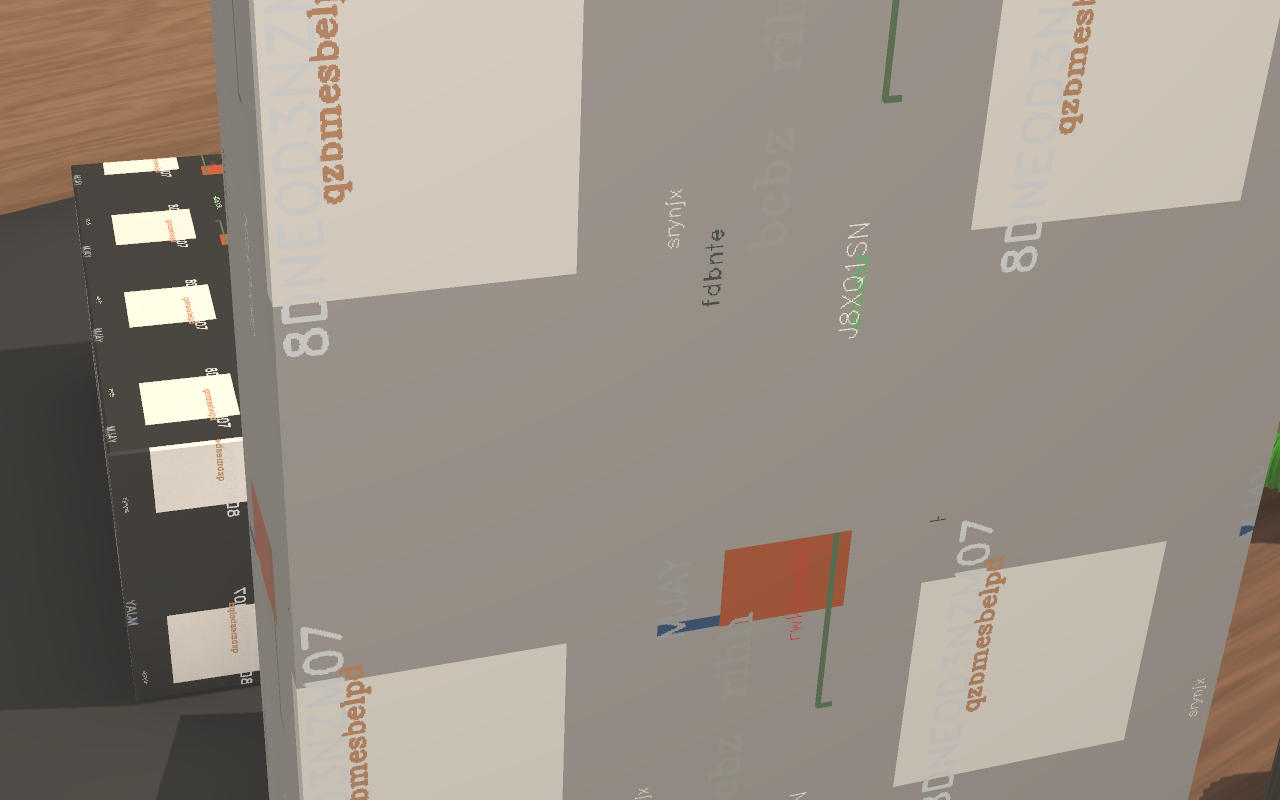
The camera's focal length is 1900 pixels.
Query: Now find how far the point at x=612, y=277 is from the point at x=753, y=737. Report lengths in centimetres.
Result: 10.7 cm.
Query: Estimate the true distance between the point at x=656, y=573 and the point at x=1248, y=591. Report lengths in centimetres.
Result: 35.1 cm.
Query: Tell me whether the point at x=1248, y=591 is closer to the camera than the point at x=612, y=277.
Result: No.
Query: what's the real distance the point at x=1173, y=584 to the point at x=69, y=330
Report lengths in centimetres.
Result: 50.2 cm.
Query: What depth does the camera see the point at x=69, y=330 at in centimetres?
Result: 75.1 cm.
